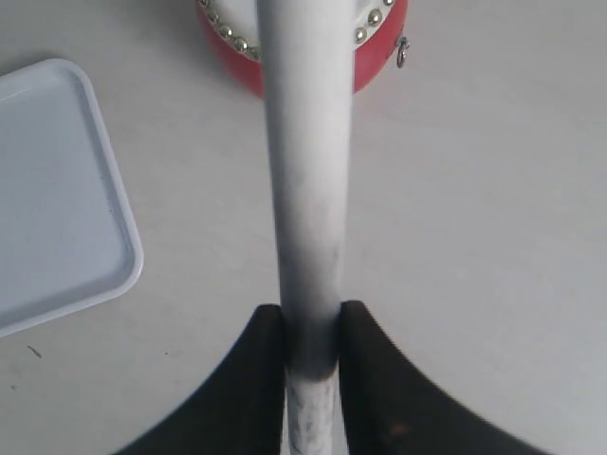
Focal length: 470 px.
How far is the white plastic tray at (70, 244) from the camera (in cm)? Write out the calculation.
Actual size: about 19.5 cm
Edge pixels: (71, 63), (71, 312)
Apparent size = 312 - 63 = 249 px
Distance = focal length * actual size / apparent size = 470 * 19.5 / 249 = 36.8 cm
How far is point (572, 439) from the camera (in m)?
0.34
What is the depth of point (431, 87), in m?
0.36
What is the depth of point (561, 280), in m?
0.34
